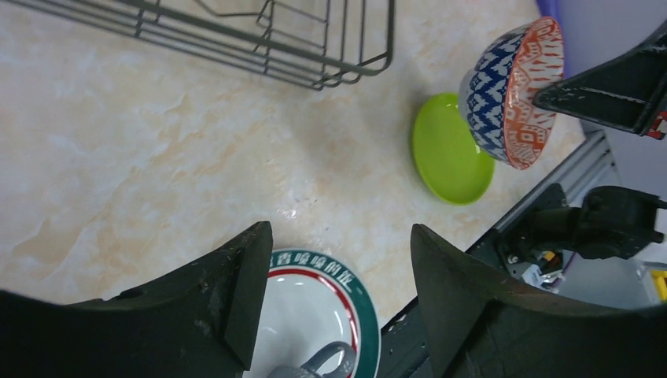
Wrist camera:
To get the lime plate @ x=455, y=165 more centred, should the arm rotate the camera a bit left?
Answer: No.
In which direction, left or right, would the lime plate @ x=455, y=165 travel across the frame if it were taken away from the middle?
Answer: Right.
